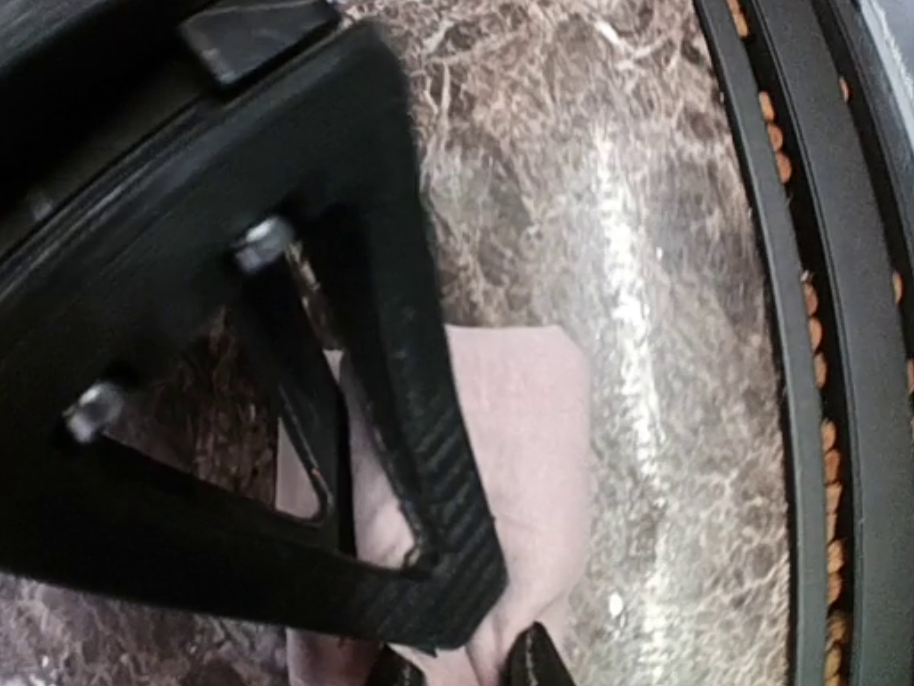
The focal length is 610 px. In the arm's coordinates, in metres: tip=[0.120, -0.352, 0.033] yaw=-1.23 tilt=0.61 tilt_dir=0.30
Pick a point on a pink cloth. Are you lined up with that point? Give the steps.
Pink cloth: at (523, 377)
Going straight down, the gripper lands at: (465, 614)
Error right in the image ≈ 0.013 m
Error up in the image ≈ 0.048 m
Image right, in the arm's axes = (cos(yaw), sin(yaw)) = (cos(-1.23), sin(-1.23)) = (0.334, -0.942)
Image up, in the arm's axes = (-sin(yaw), cos(yaw)) = (0.942, 0.334)
Move = error right × image right + error up × image up = 0.013 × (0.334, -0.942) + 0.048 × (0.942, 0.334) = (0.050, 0.004) m
Target = tip + move = (0.120, -0.352) + (0.050, 0.004) = (0.170, -0.348) m
Length of the move = √(0.050² + 0.004²) = 0.050 m
Lined up (within 0.02 m)? 0.050 ≥ 0.02, so no
